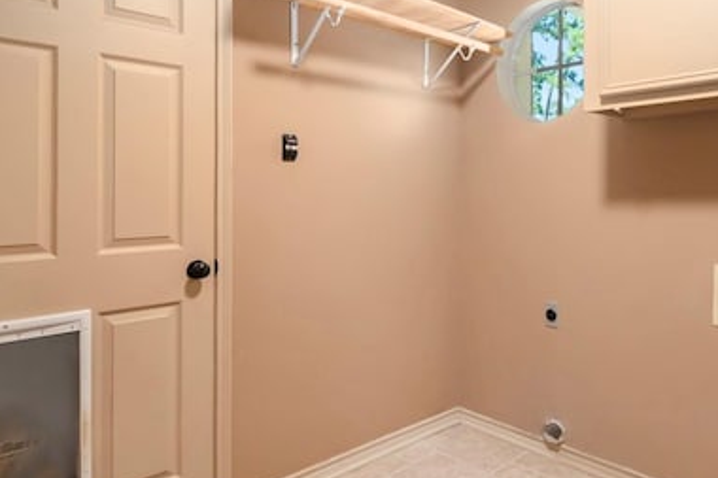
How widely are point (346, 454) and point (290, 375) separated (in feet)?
1.66

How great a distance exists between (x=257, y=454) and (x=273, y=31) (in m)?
1.71

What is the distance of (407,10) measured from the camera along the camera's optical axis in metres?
2.35

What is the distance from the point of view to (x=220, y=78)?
2137 mm

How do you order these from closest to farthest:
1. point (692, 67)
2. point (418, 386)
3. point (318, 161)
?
point (692, 67), point (318, 161), point (418, 386)

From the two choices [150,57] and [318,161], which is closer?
[150,57]

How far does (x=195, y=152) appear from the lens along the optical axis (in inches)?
82.8

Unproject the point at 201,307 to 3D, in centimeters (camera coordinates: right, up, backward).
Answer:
(-56, -24, -217)

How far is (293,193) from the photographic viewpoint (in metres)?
2.39

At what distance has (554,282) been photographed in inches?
101

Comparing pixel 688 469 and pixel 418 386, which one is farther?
pixel 418 386

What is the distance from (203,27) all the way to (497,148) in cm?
150

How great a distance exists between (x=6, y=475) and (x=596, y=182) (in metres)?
2.34

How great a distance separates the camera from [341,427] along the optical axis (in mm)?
2608

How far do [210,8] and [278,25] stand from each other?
29 cm

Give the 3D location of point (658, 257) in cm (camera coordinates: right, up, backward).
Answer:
(126, -8, -213)

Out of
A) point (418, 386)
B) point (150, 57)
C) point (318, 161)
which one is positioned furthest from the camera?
point (418, 386)

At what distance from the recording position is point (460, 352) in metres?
3.07

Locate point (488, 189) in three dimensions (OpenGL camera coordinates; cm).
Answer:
(70, 27, -285)

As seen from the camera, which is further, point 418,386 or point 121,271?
point 418,386

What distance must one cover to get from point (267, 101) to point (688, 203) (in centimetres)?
176

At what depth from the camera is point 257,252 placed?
2.32 metres

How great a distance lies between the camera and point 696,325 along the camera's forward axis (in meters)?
2.03
